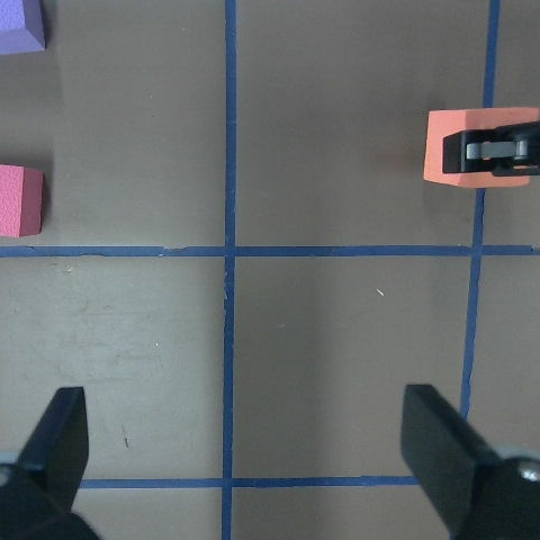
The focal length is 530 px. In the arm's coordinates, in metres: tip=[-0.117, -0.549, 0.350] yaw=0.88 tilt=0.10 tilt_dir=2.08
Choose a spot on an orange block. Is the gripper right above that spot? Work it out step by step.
Orange block: pixel (446, 123)
Going straight down, the gripper lands at: (213, 267)
Error right in the image ~ 0.177 m
Error up in the image ~ 0.119 m
Image right, in the arm's axes = (cos(yaw), sin(yaw)) = (cos(0.88), sin(0.88)) = (0.637, 0.771)
Image up, in the arm's axes = (-sin(yaw), cos(yaw)) = (-0.771, 0.637)
Move = error right * image right + error up * image up = 0.177 * (0.637, 0.771) + 0.119 * (-0.771, 0.637) = (0.021, 0.212) m
New position = tip + move = (-0.117, -0.549) + (0.021, 0.212) = (-0.096, -0.337) m
Length of the move = sqrt(0.021**2 + 0.212**2) = 0.213 m
Lined up (within 0.02 m)? 0.213 >= 0.02, so no
